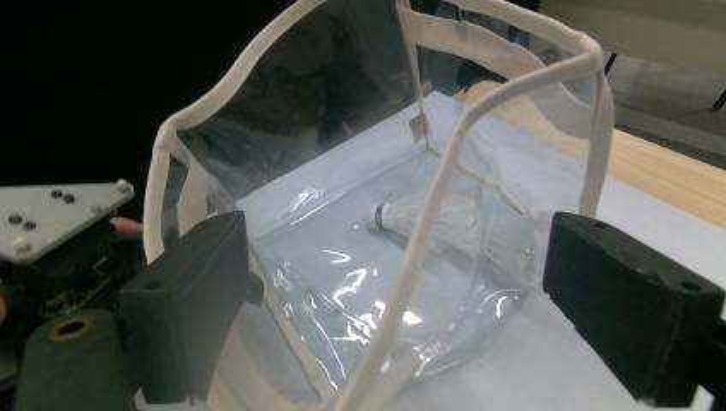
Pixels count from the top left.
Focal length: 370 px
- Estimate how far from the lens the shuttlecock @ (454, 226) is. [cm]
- approximately 34.6 centimetres
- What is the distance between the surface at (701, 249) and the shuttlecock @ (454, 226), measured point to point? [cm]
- approximately 19.3 centimetres
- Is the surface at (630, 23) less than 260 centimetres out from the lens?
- yes
